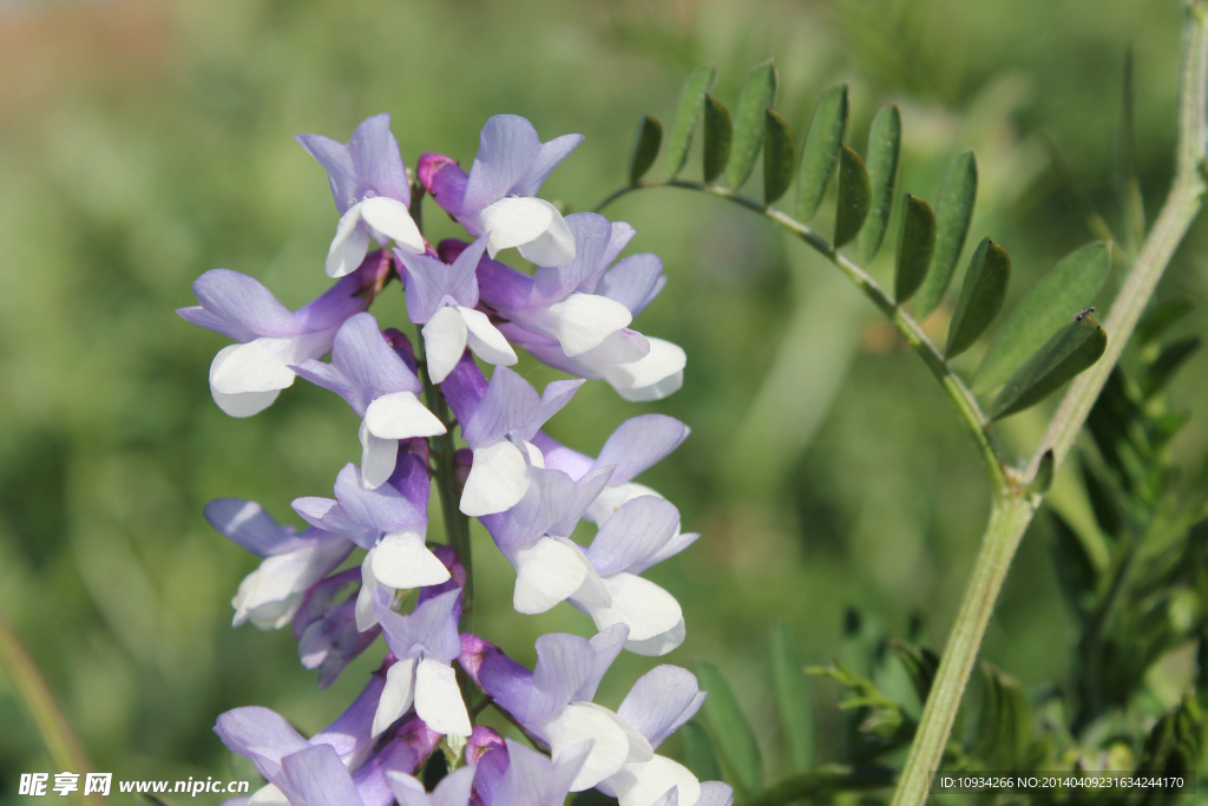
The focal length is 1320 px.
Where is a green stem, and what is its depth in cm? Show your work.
Position in the image: (882, 302)
Endpoints: (664, 179), (1009, 484)
Span in the image = sqrt((1009 - 664)^2 + (484 - 179)^2) = 460 px
Real span ≈ 3.8 cm
Distance = focal length * real span / span in the image = 1320 * 3.8 / 460 = 10.9 cm
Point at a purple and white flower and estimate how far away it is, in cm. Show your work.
Position in the image: (273, 331)
Endpoints: (210, 364), (389, 269)
Span in the image = sqrt((389 - 210)^2 + (364 - 269)^2) = 203 px
Real span ≈ 1.4 cm
Distance = focal length * real span / span in the image = 1320 * 1.4 / 203 = 9.1 cm
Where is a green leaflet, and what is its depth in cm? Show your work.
Position in the image: (949, 231)
Endpoints: (924, 318), (970, 150)
Span in the image = sqrt((970 - 924)^2 + (318 - 150)^2) = 174 px
Real span ≈ 1.5 cm
Distance = focal length * real span / span in the image = 1320 * 1.5 / 174 = 11.4 cm
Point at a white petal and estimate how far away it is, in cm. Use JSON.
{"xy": [576, 321], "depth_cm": 9.0}
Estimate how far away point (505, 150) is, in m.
0.09
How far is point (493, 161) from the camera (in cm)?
8.7
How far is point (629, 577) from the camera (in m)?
0.09
